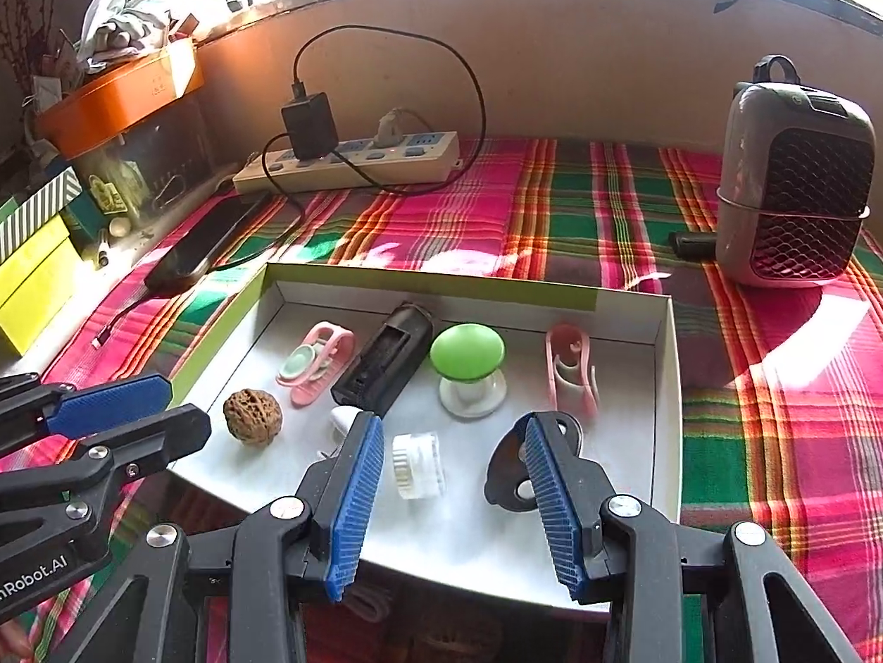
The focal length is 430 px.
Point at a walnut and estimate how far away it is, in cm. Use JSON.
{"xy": [251, 413], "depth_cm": 18.7}
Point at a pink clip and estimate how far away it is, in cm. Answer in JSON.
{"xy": [568, 347], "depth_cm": 20.4}
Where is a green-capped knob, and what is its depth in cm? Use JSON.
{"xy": [467, 353], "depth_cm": 19.0}
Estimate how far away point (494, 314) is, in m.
0.23
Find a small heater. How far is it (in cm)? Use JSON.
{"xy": [799, 149], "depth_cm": 16.6}
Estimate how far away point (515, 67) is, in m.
0.41
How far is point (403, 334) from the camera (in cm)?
21.6
